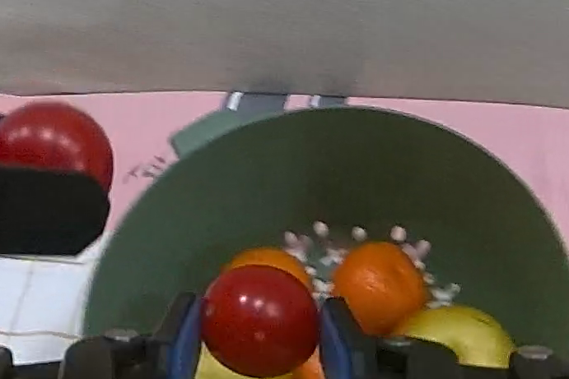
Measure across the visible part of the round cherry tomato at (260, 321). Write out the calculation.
True size ≈ 2.8 cm
Endpoints: (260, 265), (260, 376)
Apparent size = 376 − 265 = 111 px
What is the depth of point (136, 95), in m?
0.442
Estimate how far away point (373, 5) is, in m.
0.375
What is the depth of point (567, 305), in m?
0.212
